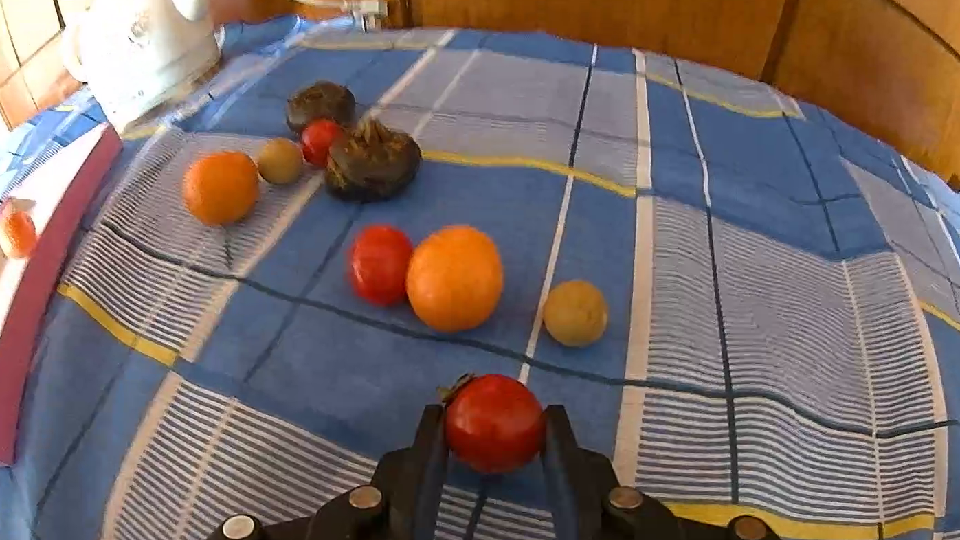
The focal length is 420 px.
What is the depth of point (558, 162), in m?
0.217
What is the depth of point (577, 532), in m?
0.070
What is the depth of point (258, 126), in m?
0.242
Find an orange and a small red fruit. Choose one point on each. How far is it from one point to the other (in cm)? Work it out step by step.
Orange: pixel (454, 273), depth ≈ 14.1 cm
Small red fruit: pixel (382, 251), depth ≈ 15.4 cm
Offset across the image ≈ 3.0 cm
Depth offset = 15.4 - 14.1 = 1.3 cm
Distance = √(offset across the image² + depth offset²) = √(3.0² + 1.3²) = 3.3 cm
